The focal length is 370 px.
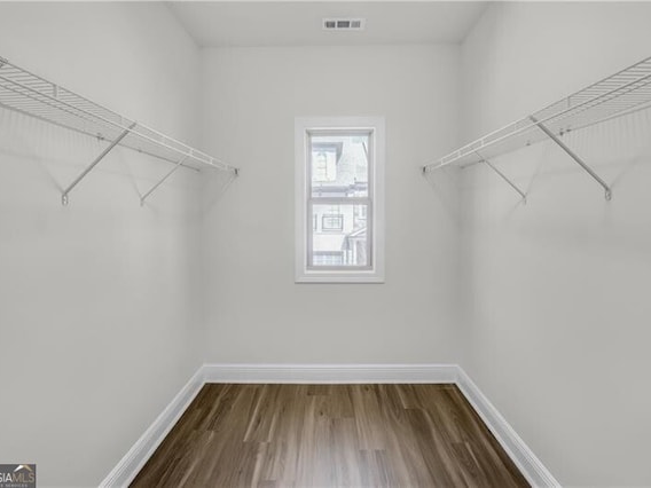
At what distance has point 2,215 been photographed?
1171mm

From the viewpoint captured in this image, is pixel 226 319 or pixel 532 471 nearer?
pixel 532 471

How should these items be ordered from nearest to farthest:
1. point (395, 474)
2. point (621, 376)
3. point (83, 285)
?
1. point (621, 376)
2. point (83, 285)
3. point (395, 474)

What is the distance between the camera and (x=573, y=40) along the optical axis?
1490mm

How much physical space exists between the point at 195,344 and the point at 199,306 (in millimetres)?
286

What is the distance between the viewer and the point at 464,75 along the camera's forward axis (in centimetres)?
275

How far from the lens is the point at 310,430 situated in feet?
7.46

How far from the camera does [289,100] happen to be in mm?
2890

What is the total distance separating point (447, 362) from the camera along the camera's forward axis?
294cm

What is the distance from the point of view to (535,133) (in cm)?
174

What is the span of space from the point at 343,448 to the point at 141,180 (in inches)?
72.7

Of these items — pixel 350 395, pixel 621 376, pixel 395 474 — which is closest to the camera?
pixel 621 376

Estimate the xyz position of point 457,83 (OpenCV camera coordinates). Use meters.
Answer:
(1.02, -1.24, 2.84)

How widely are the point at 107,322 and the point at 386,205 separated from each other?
2014 millimetres

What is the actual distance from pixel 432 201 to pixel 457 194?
203 millimetres

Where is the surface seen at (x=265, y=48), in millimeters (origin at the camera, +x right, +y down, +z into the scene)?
(-465, -1512, 2871)

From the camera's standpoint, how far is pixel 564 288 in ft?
5.15

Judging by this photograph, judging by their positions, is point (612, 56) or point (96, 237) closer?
point (612, 56)

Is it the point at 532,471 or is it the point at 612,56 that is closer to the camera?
the point at 612,56

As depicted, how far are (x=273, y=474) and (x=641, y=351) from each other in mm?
1676

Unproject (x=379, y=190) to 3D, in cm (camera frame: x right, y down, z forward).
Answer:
(43, -42, 290)

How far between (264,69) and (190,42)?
543 millimetres

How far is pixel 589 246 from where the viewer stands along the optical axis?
4.62ft
